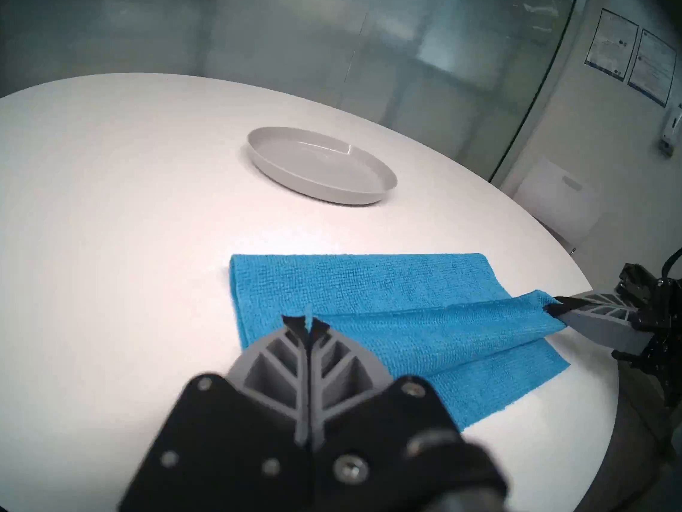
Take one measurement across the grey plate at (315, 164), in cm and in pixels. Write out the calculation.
True size ≈ 17.8 cm
Edges: (249, 144), (392, 188)
Size in the image = sqrt((392 - 249)^2 + (188 - 144)^2) = 150 px
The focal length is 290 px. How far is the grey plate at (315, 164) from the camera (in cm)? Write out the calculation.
Distance from the camera = focal length * true size / size in the image = 290 * 17.8 / 150 = 34.4 cm
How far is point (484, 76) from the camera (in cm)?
120.2
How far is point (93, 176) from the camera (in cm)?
21.6
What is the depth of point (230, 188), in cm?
26.1
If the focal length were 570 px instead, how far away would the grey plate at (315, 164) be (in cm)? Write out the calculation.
Distance from the camera = focal length * true size / size in the image = 570 * 17.8 / 150 = 67.6 cm
